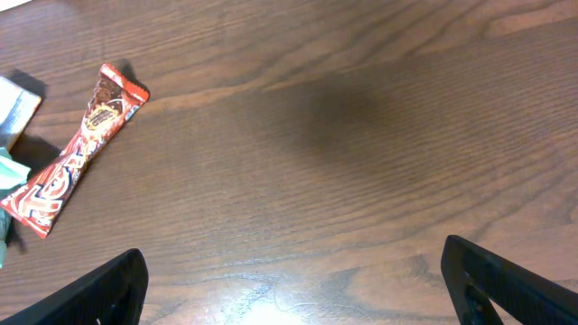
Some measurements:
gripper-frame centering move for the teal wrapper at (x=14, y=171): Left 25.3 cm; down 5.0 cm.
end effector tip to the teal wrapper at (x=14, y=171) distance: 30.7 cm.
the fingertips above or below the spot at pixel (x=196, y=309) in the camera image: Above.
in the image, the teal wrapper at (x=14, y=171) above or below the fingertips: Above.
